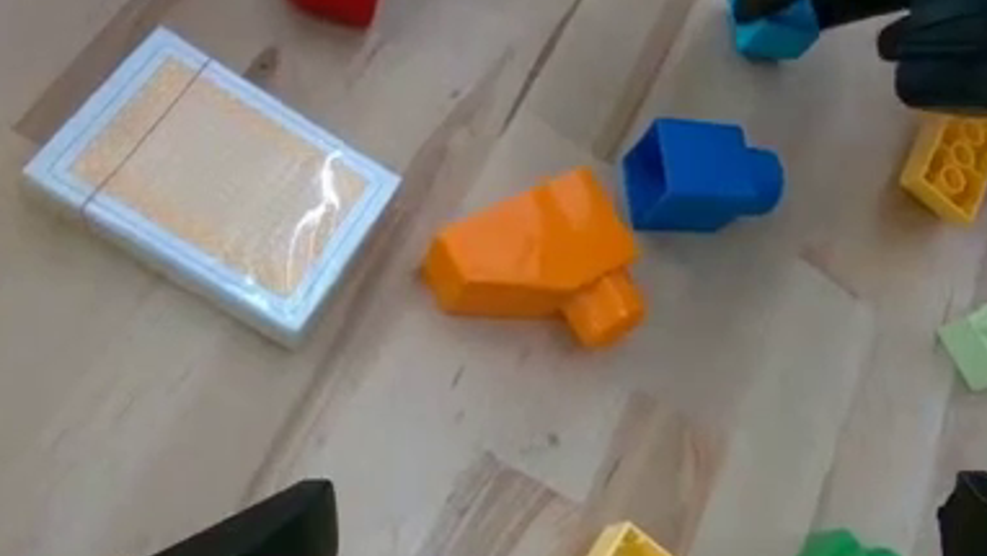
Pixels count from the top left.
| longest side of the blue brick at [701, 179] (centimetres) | 6.2 |
